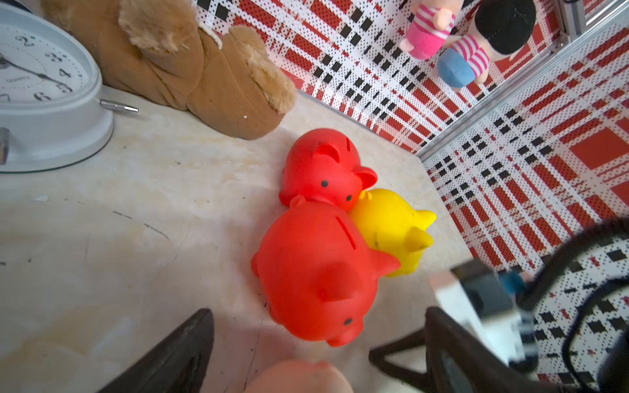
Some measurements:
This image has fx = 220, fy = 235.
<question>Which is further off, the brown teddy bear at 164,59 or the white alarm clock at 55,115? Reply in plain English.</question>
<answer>Of the two, the brown teddy bear at 164,59 and the white alarm clock at 55,115, the farther is the brown teddy bear.</answer>
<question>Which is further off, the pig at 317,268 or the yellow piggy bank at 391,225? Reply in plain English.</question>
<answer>Of the two, the pig at 317,268 and the yellow piggy bank at 391,225, the farther is the yellow piggy bank.</answer>
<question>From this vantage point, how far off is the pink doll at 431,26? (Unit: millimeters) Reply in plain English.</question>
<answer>From where the picture was taken, the pink doll at 431,26 is about 397 millimeters away.</answer>
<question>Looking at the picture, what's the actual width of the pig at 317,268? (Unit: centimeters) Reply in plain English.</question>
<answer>The true width of the pig at 317,268 is 10.5 centimeters.</answer>
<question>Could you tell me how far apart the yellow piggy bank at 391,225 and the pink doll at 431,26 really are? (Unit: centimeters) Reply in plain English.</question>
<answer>Between the yellow piggy bank at 391,225 and the pink doll at 431,26, the distance is 35.6 centimeters.</answer>
